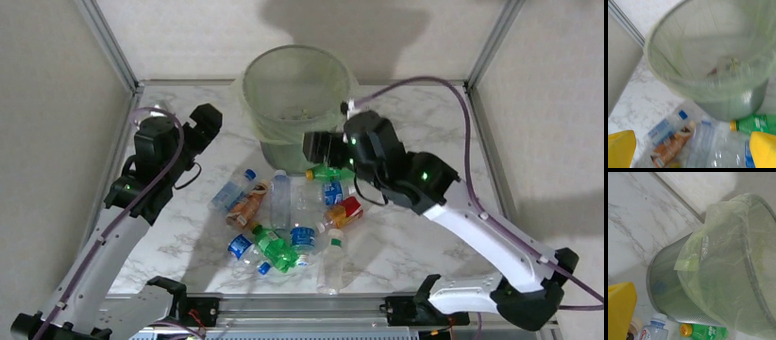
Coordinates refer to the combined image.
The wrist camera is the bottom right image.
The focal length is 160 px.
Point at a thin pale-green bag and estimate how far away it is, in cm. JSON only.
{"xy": [710, 246], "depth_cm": 21.7}
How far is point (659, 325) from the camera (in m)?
0.339
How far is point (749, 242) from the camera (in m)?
0.202
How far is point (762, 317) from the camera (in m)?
0.200
